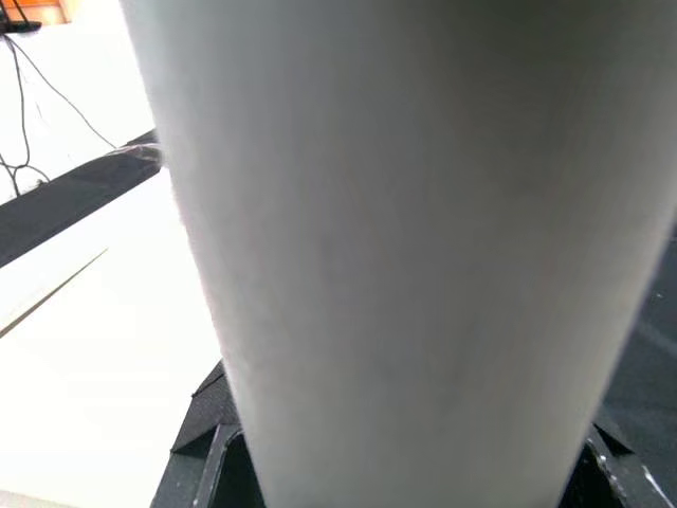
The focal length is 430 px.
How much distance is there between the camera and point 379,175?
0.147ft

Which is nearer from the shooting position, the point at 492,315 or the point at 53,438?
the point at 492,315

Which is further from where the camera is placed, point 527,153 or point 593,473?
point 593,473

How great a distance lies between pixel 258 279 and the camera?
53 millimetres

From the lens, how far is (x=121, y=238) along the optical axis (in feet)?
1.381

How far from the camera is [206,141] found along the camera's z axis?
0.050m

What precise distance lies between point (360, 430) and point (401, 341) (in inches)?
0.61

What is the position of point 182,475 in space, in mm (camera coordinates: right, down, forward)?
(-23, 33, 63)

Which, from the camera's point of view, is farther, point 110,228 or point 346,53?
point 110,228

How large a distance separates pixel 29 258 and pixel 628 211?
0.418 metres

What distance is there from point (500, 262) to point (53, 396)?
0.327m

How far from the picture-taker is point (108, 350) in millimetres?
314

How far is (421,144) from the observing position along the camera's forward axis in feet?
0.143

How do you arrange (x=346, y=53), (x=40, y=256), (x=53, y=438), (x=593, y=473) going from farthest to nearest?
(x=40, y=256)
(x=53, y=438)
(x=593, y=473)
(x=346, y=53)

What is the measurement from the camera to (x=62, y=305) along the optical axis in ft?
1.173

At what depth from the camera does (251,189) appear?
0.162 ft

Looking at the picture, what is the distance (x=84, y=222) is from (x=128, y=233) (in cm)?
4.0

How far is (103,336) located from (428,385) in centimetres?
33.7

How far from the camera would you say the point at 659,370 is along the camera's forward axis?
0.281 m

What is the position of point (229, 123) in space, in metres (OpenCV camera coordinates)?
(-0.012, -0.014, 0.048)

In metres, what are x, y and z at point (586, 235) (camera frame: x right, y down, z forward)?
(0.027, -0.002, 0.047)

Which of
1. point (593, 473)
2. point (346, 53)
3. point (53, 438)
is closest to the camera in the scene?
point (346, 53)

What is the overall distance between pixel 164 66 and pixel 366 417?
0.161ft
